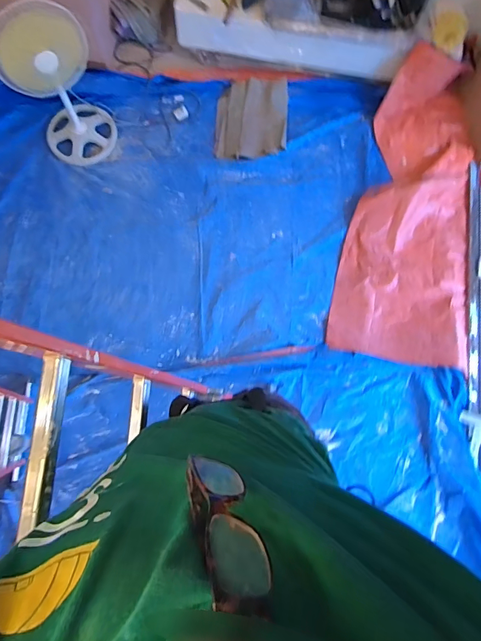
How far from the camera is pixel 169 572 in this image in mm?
233

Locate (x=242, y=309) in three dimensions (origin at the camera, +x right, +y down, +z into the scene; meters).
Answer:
(0.011, -0.062, 2.445)

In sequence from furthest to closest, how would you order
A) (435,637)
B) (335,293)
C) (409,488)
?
(335,293)
(409,488)
(435,637)

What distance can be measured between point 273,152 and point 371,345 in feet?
4.472

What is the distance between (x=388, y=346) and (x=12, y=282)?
2.224 metres

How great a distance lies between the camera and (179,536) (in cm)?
26.5

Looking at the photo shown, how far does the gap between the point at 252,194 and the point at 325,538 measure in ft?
8.347

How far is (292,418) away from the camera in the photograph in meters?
0.677

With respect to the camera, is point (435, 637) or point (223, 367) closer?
point (435, 637)

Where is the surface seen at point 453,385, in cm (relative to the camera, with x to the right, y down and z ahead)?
(119.8, 36.4, 235.3)

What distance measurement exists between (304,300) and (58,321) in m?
1.424

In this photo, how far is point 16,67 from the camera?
1895 mm

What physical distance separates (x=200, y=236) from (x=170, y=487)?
2.316m

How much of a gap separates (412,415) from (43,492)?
217.8 centimetres

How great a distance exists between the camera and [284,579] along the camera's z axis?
9.82 inches

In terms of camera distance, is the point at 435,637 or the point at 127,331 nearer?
the point at 435,637

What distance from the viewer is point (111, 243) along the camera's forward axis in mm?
2519

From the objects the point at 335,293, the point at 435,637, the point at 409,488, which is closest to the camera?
the point at 435,637

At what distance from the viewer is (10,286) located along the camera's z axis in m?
2.431

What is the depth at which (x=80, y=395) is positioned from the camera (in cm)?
231.8

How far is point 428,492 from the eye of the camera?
7.292 ft

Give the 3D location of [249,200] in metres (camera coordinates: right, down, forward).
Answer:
(0.057, -0.751, 2.628)

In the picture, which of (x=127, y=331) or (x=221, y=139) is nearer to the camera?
(x=127, y=331)
